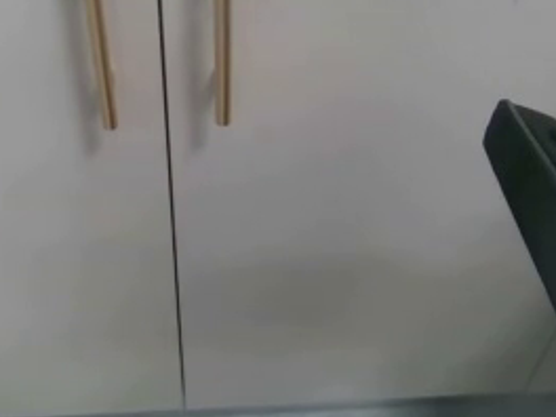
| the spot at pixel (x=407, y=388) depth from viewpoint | 31.8 in |
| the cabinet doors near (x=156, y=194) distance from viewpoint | 20.9 in |
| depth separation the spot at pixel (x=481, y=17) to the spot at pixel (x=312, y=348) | 10.5 in |
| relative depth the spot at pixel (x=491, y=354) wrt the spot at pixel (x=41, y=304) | 6.4 in |
